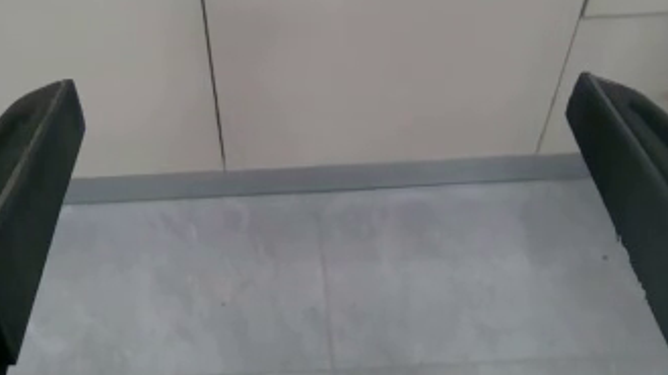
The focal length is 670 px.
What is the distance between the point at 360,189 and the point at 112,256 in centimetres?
37.4

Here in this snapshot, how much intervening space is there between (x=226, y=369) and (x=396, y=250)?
286 millimetres

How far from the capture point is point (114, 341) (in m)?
0.839

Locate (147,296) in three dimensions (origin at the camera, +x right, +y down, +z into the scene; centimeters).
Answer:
(-25.3, 14.7, 88.4)

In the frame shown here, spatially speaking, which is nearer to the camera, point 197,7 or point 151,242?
point 197,7

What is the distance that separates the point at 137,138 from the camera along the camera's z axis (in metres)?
0.816

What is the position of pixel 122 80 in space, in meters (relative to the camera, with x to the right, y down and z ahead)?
(-0.247, -0.125, 0.742)

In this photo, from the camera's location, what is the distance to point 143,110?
0.782m

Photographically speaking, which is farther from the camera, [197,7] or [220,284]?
[220,284]

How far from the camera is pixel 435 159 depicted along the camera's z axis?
90.9 cm

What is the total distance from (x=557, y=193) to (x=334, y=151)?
14.37 inches

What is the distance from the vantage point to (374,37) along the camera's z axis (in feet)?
2.426

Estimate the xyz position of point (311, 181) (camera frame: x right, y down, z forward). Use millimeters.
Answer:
(-36, -10, 994)

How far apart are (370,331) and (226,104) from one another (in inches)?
13.55

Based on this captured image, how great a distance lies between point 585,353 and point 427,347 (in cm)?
19.6

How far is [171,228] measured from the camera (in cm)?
95.0

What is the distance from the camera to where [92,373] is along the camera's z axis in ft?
2.662

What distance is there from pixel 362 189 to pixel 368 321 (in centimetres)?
21.4

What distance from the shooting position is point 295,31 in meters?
0.719

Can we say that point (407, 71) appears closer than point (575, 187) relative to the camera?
Yes

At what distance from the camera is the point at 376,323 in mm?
874
